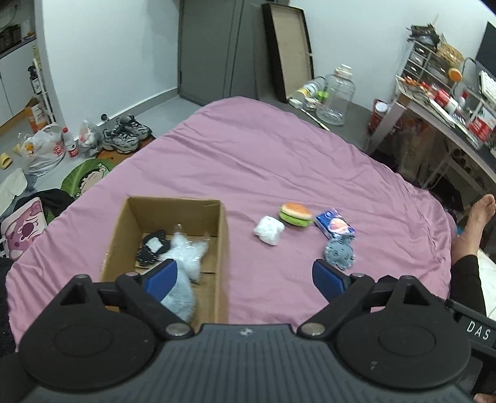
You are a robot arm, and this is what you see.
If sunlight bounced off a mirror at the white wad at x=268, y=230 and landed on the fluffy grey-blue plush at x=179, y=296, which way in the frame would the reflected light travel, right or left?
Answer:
Left
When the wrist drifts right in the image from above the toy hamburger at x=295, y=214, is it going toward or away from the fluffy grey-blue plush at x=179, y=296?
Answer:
Away from
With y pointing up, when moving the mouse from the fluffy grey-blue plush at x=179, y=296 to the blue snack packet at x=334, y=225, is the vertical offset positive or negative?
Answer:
Positive
